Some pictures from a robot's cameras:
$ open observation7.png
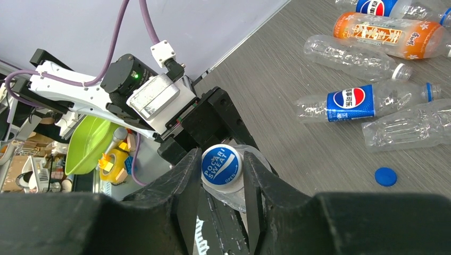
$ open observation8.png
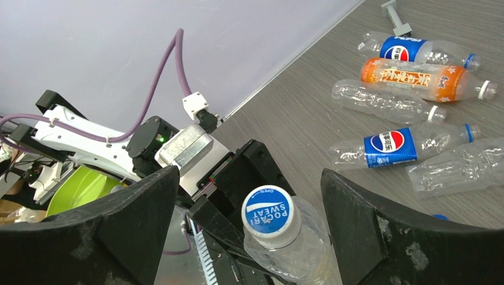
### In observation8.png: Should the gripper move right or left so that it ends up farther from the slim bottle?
left

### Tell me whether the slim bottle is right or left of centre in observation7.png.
right

